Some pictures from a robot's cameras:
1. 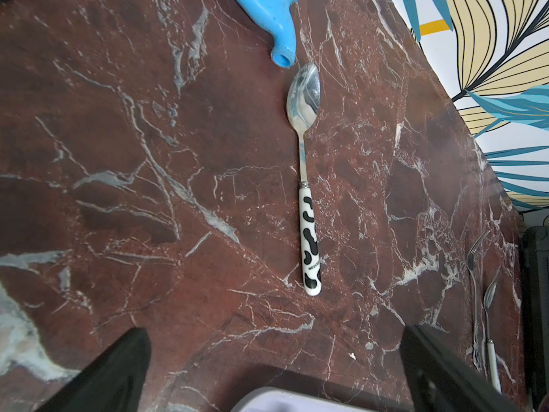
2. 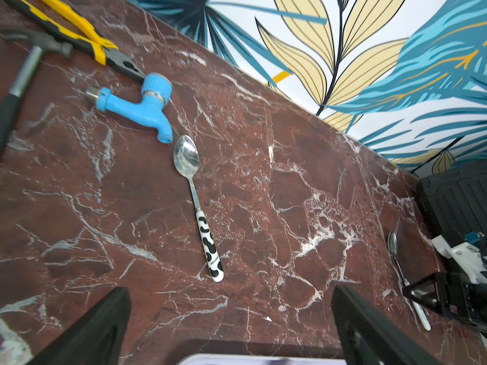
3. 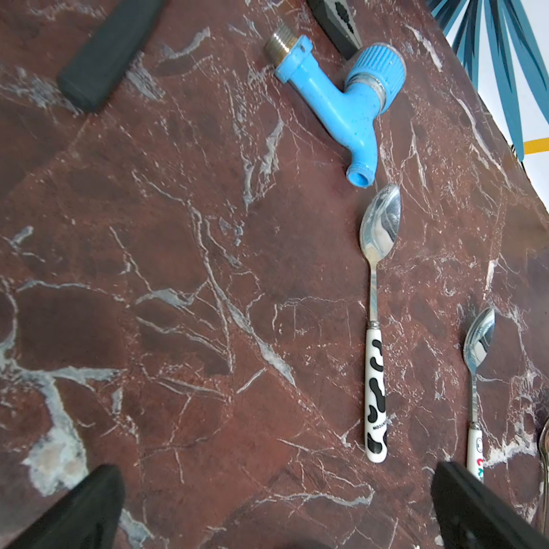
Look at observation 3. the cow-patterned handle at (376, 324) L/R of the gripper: right
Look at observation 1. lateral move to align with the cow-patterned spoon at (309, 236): right 1.1 inches
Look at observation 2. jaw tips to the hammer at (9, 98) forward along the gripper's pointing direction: 6.6 inches
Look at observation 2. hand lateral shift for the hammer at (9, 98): left 9.0 inches
